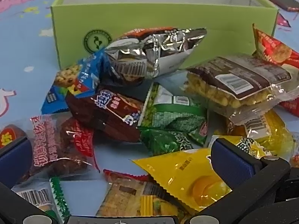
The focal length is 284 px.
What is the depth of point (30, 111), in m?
0.30
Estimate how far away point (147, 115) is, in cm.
26.4
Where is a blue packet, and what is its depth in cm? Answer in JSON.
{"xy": [77, 78], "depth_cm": 28.0}
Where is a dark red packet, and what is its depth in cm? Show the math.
Position in the image: (106, 110)
Opposite edges: (65, 98), (136, 124)
Apparent size = √((136 - 65)² + (124 - 98)²) = 76 px
True size ≈ 6.6 cm
Distance from the camera = focal length × true size / apparent size = 284 × 6.6 / 76 = 24.7 cm
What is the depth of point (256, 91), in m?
0.22
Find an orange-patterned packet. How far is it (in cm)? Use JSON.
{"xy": [137, 200], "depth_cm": 19.1}
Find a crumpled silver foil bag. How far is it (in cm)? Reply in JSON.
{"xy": [152, 56], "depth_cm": 25.0}
